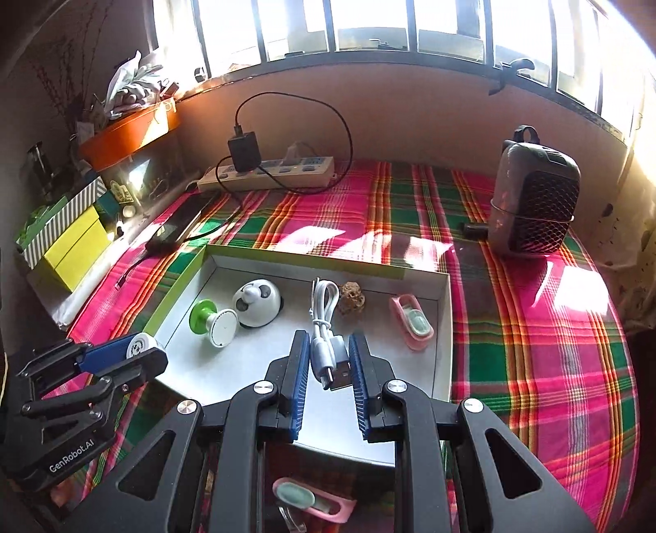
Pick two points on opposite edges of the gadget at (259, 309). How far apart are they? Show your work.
True size: about 3.9 cm
Edge pixels: (250, 281), (265, 325)
Size in pixels = sqrt((265 - 250)^2 + (325 - 281)^2) = 46 px
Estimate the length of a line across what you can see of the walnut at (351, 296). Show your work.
True size: about 2.5 cm
Edge pixels: (351, 281), (351, 313)
Size in pixels = 313 - 281 = 32 px
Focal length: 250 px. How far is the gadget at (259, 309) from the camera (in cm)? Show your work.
Distance = focal length * true size / size in pixels = 250 * 3.9 / 46 = 21.2 cm
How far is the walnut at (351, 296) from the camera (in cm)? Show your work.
Distance = focal length * true size / size in pixels = 250 * 2.5 / 32 = 19.5 cm
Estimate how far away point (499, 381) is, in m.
0.15
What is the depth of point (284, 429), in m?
0.06
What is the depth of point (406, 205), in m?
0.33
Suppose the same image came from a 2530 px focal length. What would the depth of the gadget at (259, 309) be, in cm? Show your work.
Distance = focal length * true size / size in pixels = 2530 * 3.9 / 46 = 214.5 cm
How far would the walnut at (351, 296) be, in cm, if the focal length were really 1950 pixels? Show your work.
Distance = focal length * true size / size in pixels = 1950 * 2.5 / 32 = 152.3 cm
